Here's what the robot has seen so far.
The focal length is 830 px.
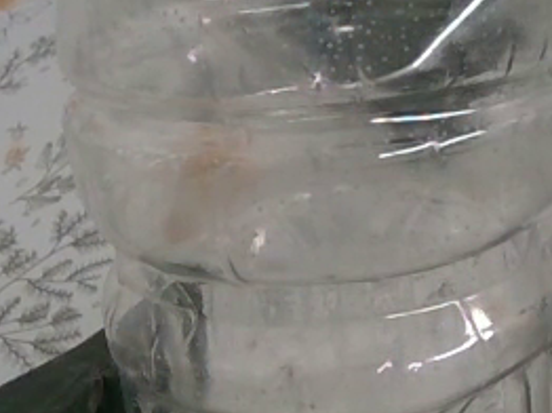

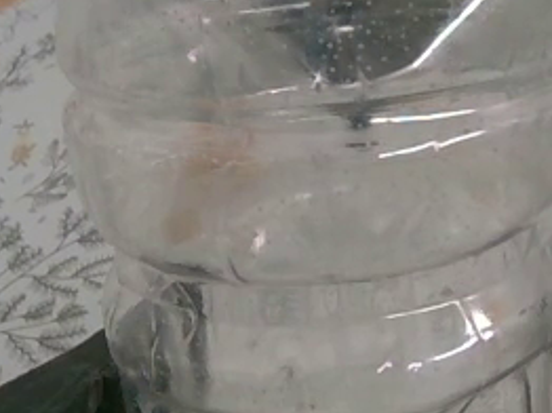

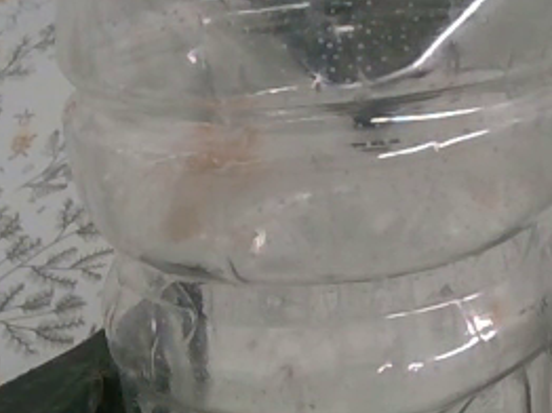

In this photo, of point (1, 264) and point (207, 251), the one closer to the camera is point (207, 251).
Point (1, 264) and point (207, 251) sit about 38.2 cm from each other.
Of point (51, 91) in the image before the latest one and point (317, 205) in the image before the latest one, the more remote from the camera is point (51, 91) in the image before the latest one.
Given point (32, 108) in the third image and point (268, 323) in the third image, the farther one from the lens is point (32, 108) in the third image.
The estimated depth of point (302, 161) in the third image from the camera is 8.2 cm.
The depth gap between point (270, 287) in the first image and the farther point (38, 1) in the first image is 42.0 cm.
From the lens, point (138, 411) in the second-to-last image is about 10.7 cm away.
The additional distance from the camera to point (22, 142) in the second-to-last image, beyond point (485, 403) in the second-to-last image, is 37.3 cm.
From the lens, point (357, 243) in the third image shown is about 8.3 cm away.
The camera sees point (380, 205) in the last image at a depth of 8.2 cm.
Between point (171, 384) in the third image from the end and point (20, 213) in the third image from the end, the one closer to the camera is point (171, 384) in the third image from the end.
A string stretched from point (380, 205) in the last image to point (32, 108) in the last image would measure 43.0 cm.
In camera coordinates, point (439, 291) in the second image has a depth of 10.2 cm.
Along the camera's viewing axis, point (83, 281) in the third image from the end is 43.8 cm out.
